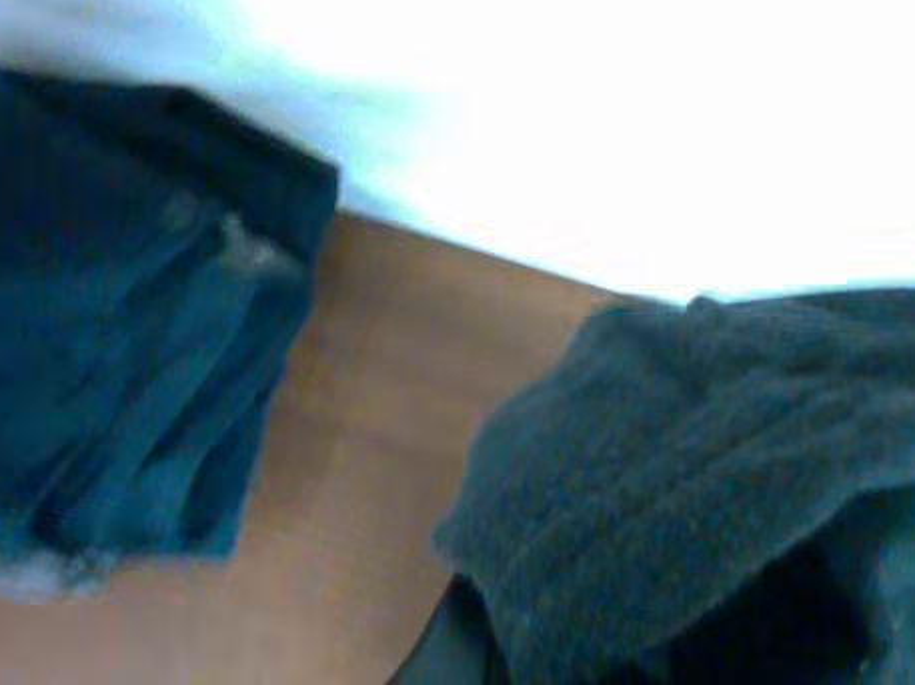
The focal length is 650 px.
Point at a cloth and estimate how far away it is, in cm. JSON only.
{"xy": [107, 221], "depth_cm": 36.5}
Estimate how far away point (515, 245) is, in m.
0.474
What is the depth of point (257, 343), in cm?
36.2
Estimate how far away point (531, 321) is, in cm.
46.1
